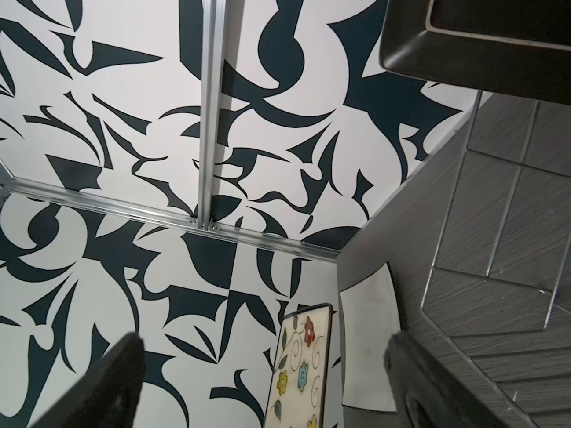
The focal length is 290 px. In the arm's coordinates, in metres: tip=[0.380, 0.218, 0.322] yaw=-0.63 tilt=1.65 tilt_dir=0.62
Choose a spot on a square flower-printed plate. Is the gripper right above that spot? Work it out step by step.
Square flower-printed plate: pixel (299, 378)
Going straight down, the gripper lands: right of the image
Offset right in the image ≈ -0.270 m
Offset up in the image ≈ 0.328 m
Image right, in the arm's axes = (cos(yaw), sin(yaw)) = (cos(-0.63), sin(-0.63)) = (0.808, -0.589)
Image up, in the arm's axes = (-sin(yaw), cos(yaw)) = (0.589, 0.808)
Move = offset right * image right + offset up * image up = -0.270 * (0.808, -0.589) + 0.328 * (0.589, 0.808) = (-0.025, 0.424) m
Goal = tip + move = (0.380, 0.218) + (-0.025, 0.424) = (0.355, 0.642) m
Length of the move = sqrt((-0.025)^2 + 0.424^2) = 0.425 m
Lined up (within 0.02 m)? 0.425 >= 0.02, so no
